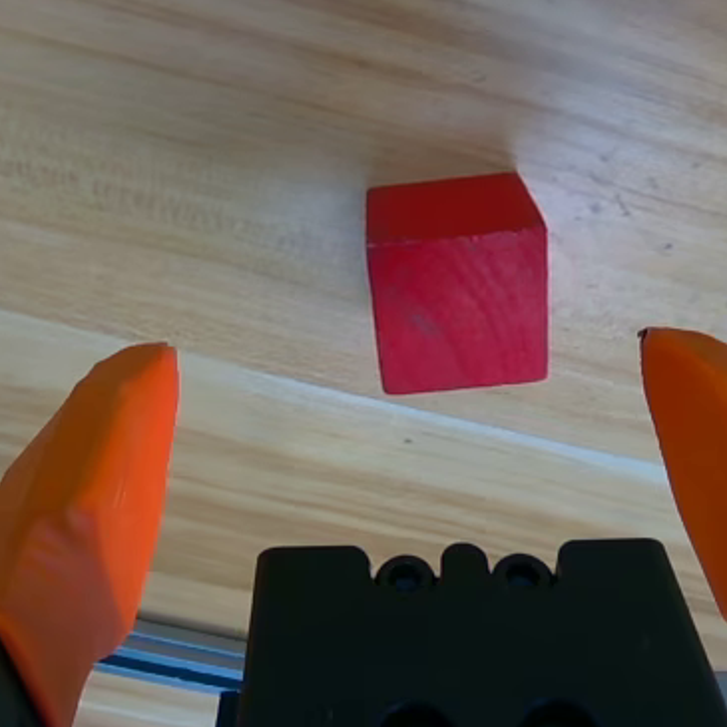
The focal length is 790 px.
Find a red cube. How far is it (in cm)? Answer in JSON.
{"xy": [455, 243], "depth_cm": 17.1}
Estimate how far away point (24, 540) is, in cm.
8.8
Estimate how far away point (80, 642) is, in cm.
9.4
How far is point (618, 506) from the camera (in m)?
0.257
